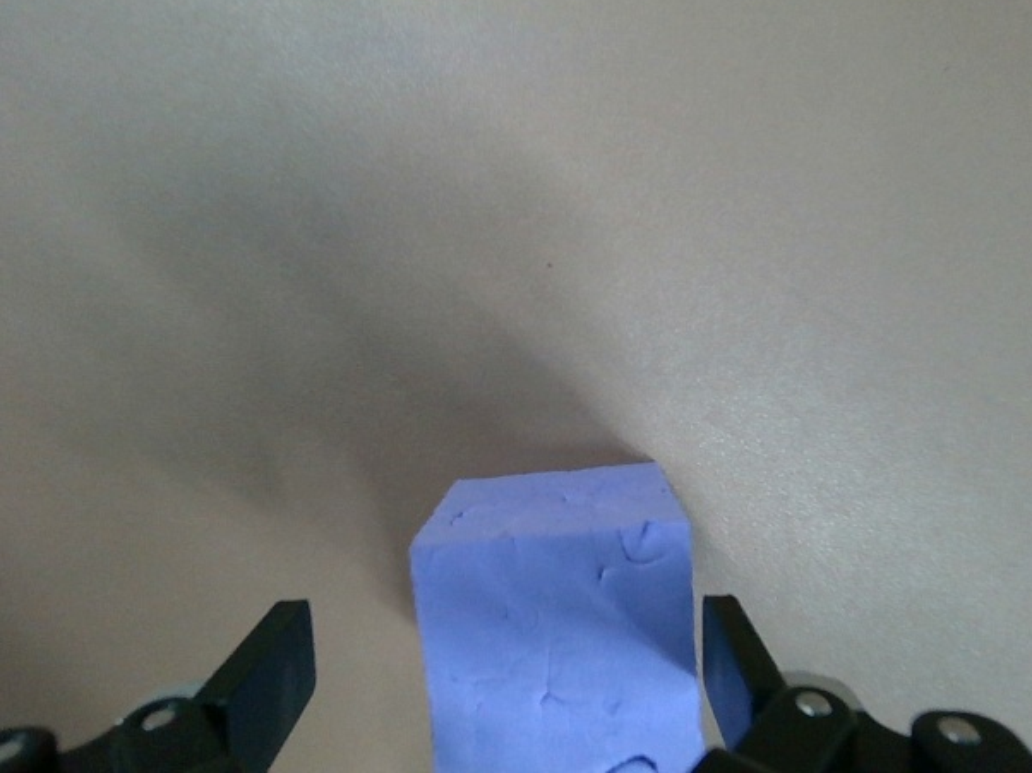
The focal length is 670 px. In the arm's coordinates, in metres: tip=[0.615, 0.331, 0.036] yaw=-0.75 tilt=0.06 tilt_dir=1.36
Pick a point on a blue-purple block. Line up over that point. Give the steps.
Blue-purple block: at (554, 576)
Where the gripper would land: (508, 605)
Gap right in the image ≈ 0.013 m
Gap up in the image ≈ 0.014 m
Image right, in the arm's axes = (cos(yaw), sin(yaw)) = (cos(-0.75), sin(-0.75)) = (0.732, -0.682)
Image up, in the arm's axes = (-sin(yaw), cos(yaw)) = (0.682, 0.732)
Move = gap right · image right + gap up · image up = 0.013 · (0.732, -0.682) + 0.014 · (0.682, 0.732) = (0.019, 0.001) m
Target = tip + move = (0.615, 0.331) + (0.019, 0.001) = (0.634, 0.332) m
Distance to move = √(0.019² + 0.001²) = 0.019 m
Lined up already (within 0.02 m)? 0.019 < 0.02, so yes
